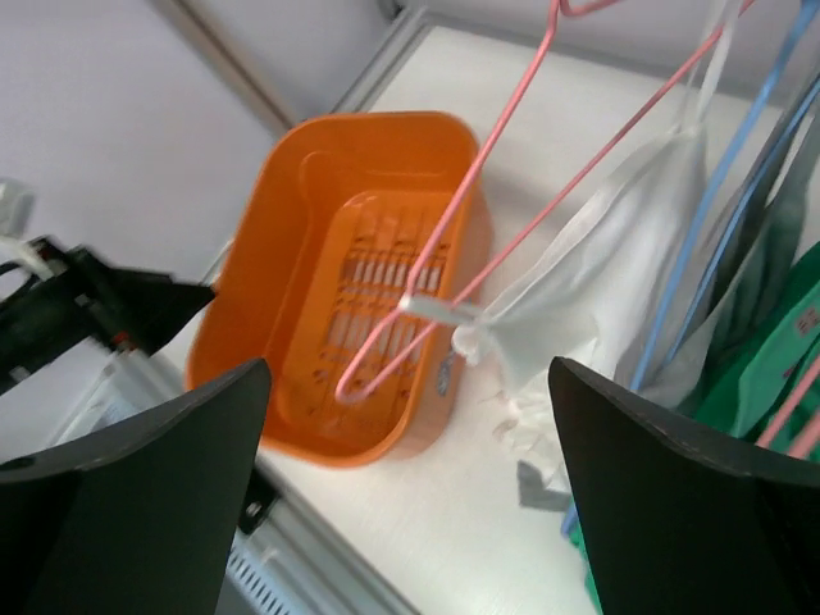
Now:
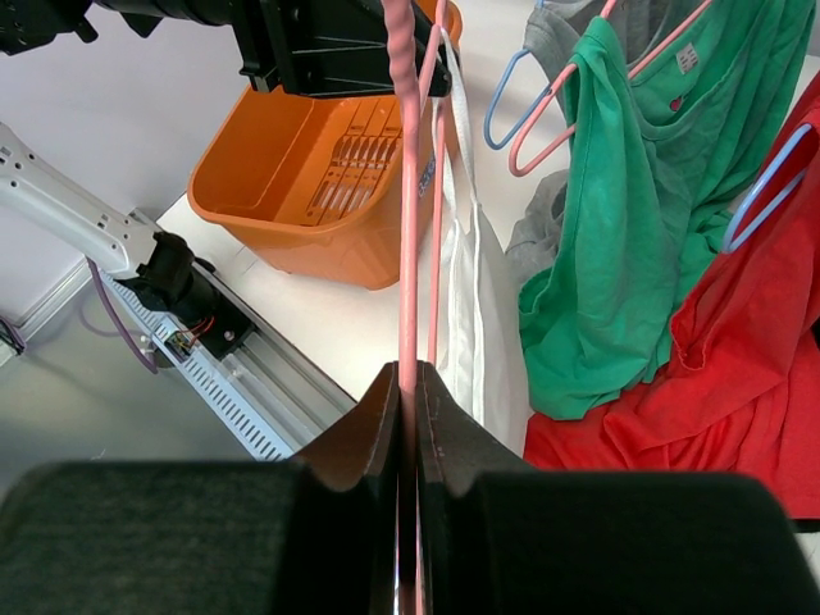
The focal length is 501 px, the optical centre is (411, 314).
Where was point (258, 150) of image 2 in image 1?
[258, 299]
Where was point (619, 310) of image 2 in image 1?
hidden
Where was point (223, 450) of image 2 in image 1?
out of view
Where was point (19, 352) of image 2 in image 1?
hidden
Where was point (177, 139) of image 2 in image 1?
[166, 256]
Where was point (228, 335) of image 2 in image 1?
[253, 507]
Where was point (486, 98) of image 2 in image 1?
[509, 195]
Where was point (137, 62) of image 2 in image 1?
[110, 194]
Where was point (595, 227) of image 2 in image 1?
hidden
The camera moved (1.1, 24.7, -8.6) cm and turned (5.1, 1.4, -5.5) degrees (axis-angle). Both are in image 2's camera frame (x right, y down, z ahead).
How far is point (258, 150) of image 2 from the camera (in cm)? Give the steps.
Same point in image 1: (258, 299)
Lens distortion: small
Without the rotation = (258, 299) rotated by (-5.1, -1.4, 5.5) degrees = (245, 328)
Parallax in y = 328 − 150 = 178 px
Pixels from centre = 328 − 314 = 14 px
Depth = (focal length × move down − pixels from centre × move ahead) / parallax = (501 × 24.7 − 14 × (-8.6)) / 178 = (12374.7 − (-120.4)) / 178 = 12495.1 / 178 = 70.2 cm
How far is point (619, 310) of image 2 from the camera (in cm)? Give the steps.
Same point in image 1: hidden, so can't triangulate
Depth by eye ≈ 41.5 cm
